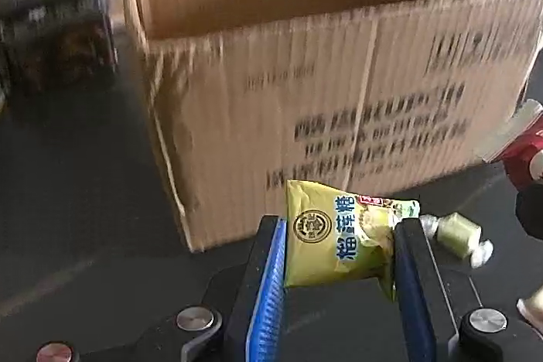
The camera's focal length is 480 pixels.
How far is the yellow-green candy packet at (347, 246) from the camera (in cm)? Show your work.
Physical span ≈ 2.3 cm
Edge pixels: (344, 280), (352, 194)
Span in the image = √((352 - 344)² + (280 - 194)²) = 86 px
Depth = focal length × physical span / span in the image = 480 × 2.3 / 86 = 12.8 cm
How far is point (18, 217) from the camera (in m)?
0.270
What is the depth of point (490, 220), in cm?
30.8
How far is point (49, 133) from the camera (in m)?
0.333
